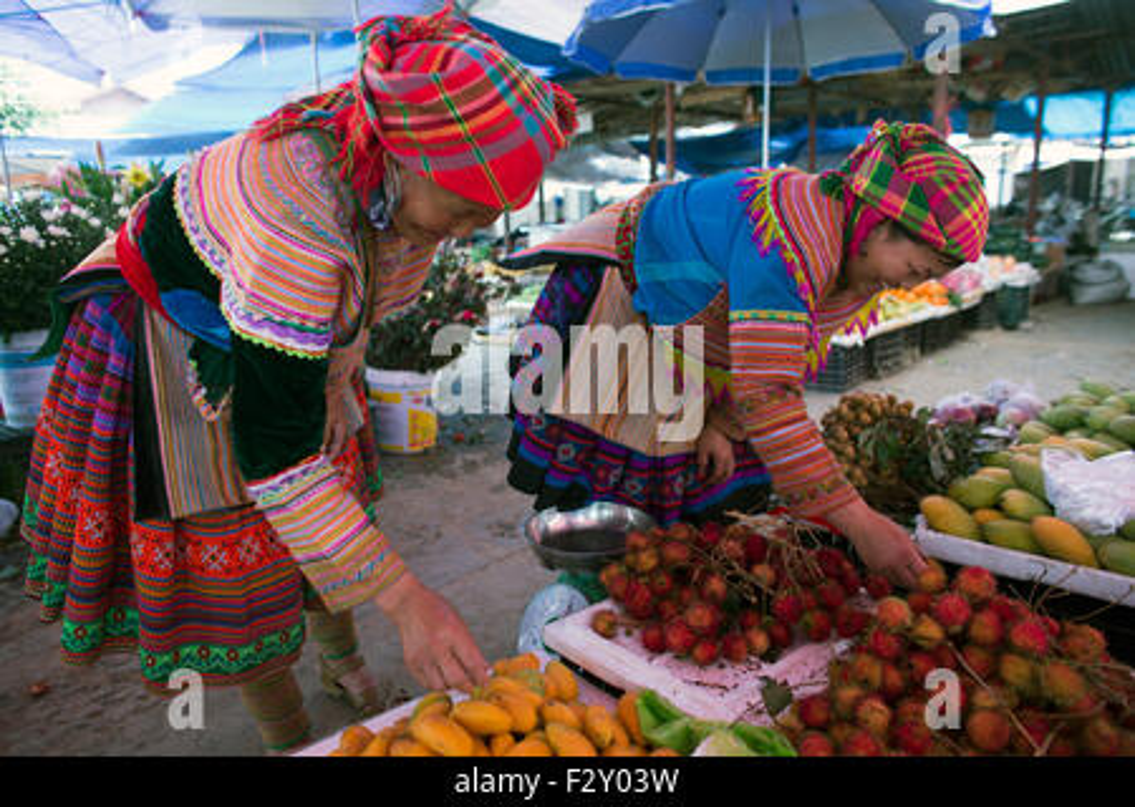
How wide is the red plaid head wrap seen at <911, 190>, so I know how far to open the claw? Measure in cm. 20.9 cm
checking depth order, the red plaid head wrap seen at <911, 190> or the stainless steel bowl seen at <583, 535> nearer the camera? the red plaid head wrap
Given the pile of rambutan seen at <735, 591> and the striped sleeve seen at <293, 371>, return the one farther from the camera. the pile of rambutan
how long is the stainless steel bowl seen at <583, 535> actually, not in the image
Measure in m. 0.246 m
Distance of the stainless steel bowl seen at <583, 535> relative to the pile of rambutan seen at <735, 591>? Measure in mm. 548 mm
